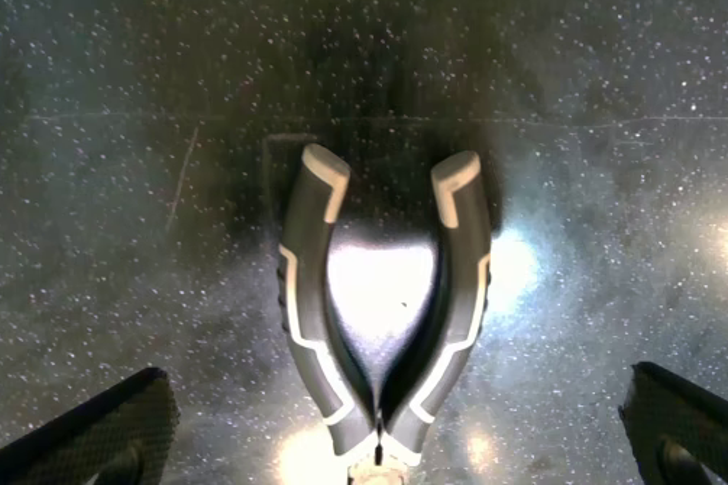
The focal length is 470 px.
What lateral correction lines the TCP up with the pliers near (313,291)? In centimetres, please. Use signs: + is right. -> -2.1
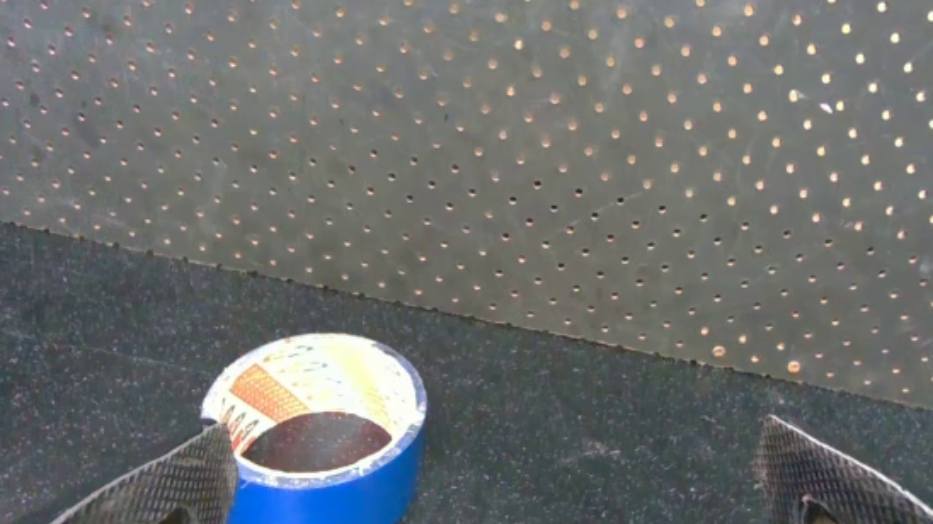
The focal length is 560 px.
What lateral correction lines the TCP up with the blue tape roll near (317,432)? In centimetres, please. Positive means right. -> -9.4
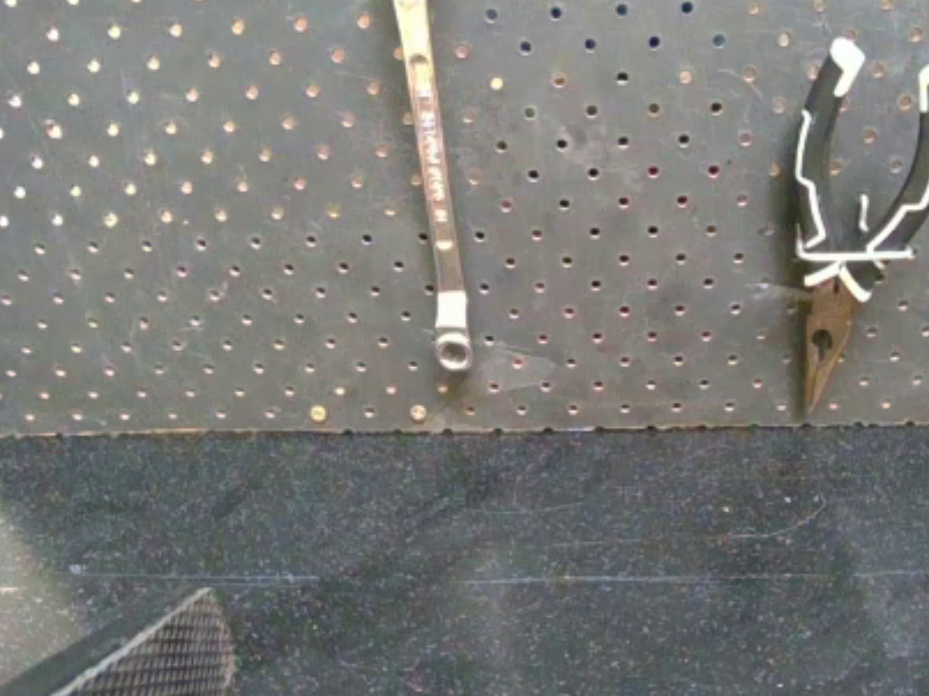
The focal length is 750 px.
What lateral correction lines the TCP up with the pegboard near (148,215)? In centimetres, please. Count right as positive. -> -20.7
